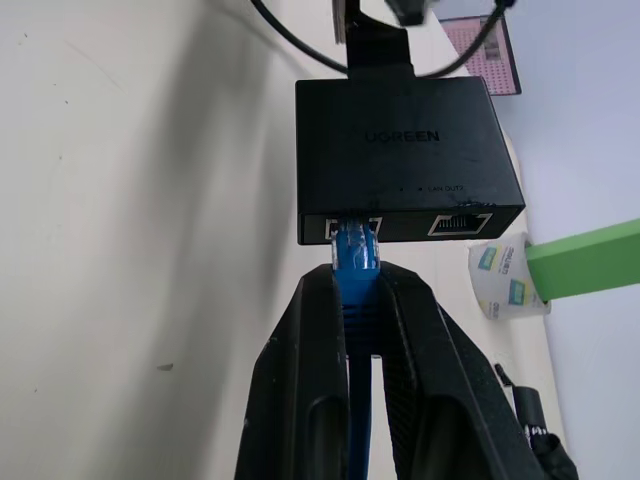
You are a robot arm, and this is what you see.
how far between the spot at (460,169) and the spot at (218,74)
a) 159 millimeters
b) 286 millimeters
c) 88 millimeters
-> a) 159 millimeters
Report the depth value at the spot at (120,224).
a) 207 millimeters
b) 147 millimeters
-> b) 147 millimeters
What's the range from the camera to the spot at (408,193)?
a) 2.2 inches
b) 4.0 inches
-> b) 4.0 inches
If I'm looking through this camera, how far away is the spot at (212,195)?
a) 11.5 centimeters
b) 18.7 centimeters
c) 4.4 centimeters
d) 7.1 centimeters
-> b) 18.7 centimeters
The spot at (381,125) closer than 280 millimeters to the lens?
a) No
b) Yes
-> b) Yes
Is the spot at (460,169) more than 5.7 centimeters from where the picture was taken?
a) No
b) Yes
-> b) Yes
